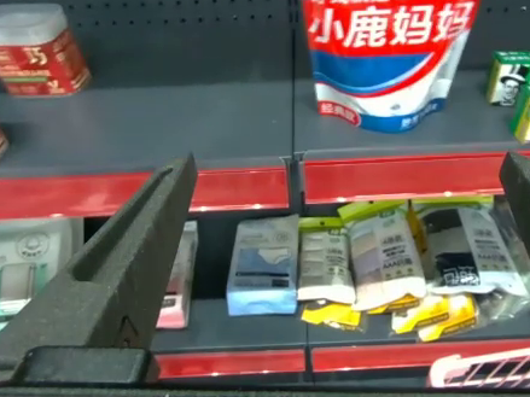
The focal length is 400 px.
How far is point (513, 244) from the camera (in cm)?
75.1
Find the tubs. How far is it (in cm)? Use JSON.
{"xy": [28, 47], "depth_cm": 40.7}
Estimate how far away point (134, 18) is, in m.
0.562
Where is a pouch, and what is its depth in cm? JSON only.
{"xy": [384, 41], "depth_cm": 32.9}
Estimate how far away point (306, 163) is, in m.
0.354
